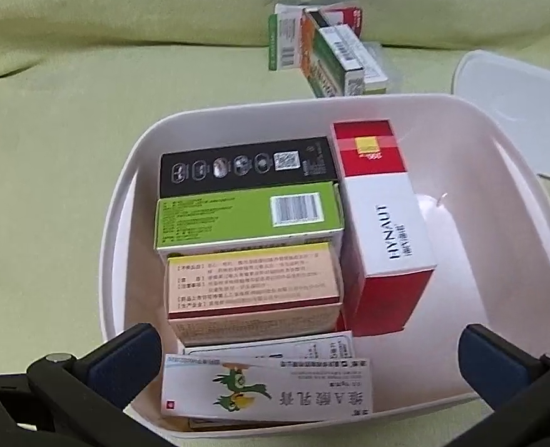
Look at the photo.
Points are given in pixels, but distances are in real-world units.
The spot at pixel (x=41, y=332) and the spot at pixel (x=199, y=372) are 194 millimeters apart.
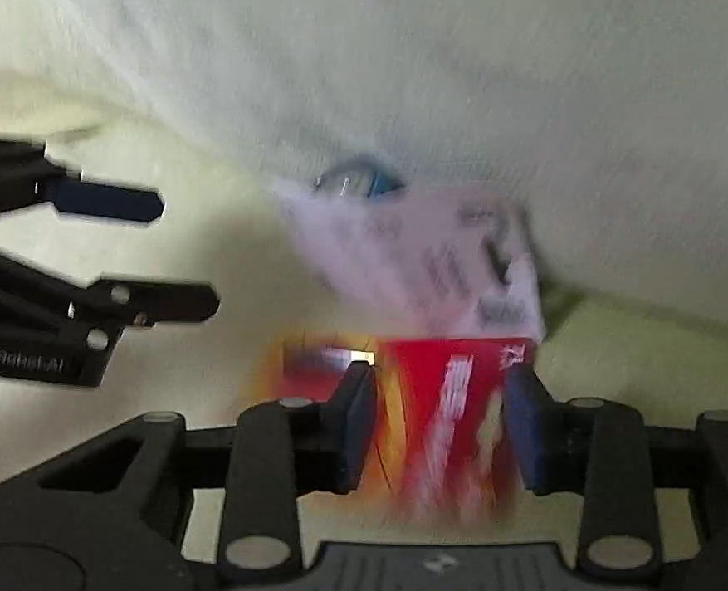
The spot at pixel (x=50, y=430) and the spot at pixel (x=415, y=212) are 245 millimeters apart.
